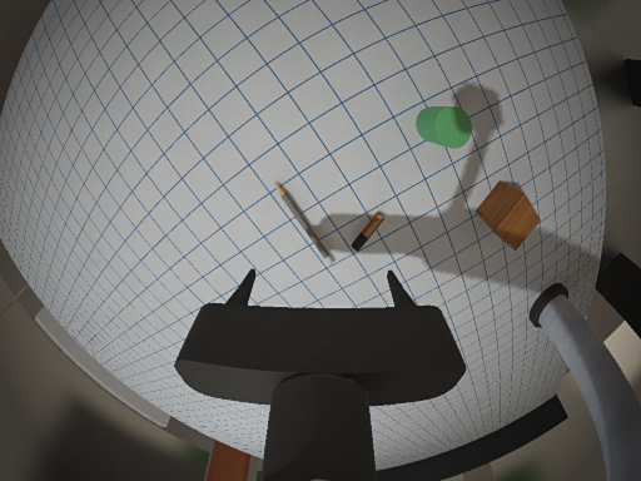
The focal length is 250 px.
(1) How far back from the lens is the pencil at pixel (304, 224) in centimeters? Just the number.
Solution: 24.5
(2) I need the actual distance from point (351, 263) to the cylinder at pixel (445, 125), not the on-screen one. Use centimeters. Just the number.
Solution: 16.9
(3) I'd like the distance from the camera to the battery at pixel (367, 231). Use centimeters. Just the number.
Solution: 24.5
(4) How far does the camera sit from the cube at pixel (508, 214) in centimeters? Just the number.
Solution: 19.5
(5) Work out how far the cube at pixel (508, 214) is from the pencil at pixel (304, 224). Use centimeters. Just the number.
Solution: 20.3
(6) Give an estimate of the distance between point (235, 281) and the battery at pixel (367, 231). Use centimeters. Just the number.
Solution: 16.3
(7) Work out how far point (566, 149) is from point (378, 109). Use centimeters. Just the number.
Solution: 26.3
